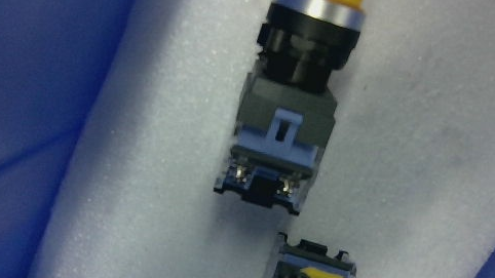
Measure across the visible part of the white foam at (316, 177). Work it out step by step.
Physical span ≈ 16.5 cm
Opposite edges: (100, 95), (494, 244)
Span in pixels = √((494 − 100)² + (244 − 95)²) = 421 px
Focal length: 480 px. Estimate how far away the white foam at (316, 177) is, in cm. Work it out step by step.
Distance = focal length × physical span ÷ span in pixels = 480 × 16.5 ÷ 421 = 18.8 cm
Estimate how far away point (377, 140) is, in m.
0.18
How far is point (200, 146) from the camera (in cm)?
18.0
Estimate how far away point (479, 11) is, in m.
0.17
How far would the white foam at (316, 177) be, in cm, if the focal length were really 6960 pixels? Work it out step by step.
Distance = focal length × physical span ÷ span in pixels = 6960 × 16.5 ÷ 421 = 272.8 cm
